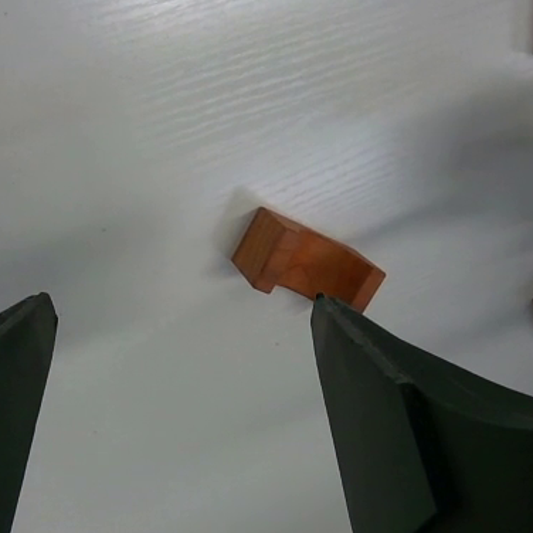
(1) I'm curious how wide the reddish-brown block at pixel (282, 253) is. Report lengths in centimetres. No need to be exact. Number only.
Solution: 3
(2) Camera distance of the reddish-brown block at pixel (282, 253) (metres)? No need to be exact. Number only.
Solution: 0.23
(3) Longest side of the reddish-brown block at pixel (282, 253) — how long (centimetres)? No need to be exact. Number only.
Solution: 6
